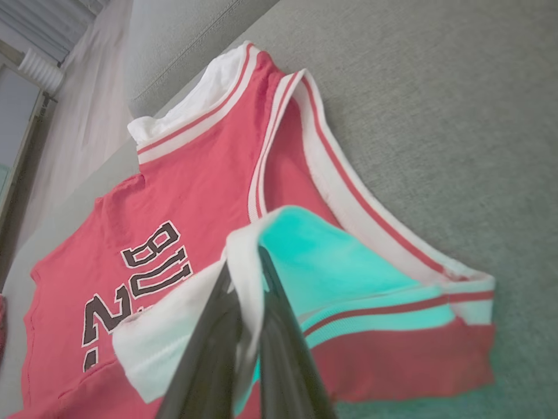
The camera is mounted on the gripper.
camera-nearest of the surface at [118, 249] and the surface at [439, 144]:
the surface at [439, 144]
more distant of the surface at [353, 142] / the garment at [197, 203]:
the garment at [197, 203]
camera-nearest of the surface at [224, 70] and the surface at [538, 336]:
the surface at [538, 336]
range to the surface at [497, 371]:
11 centimeters
the surface at [404, 305] distance from lens:
13 centimeters
the surface at [404, 305]–the surface at [224, 70] distance:
22 centimeters
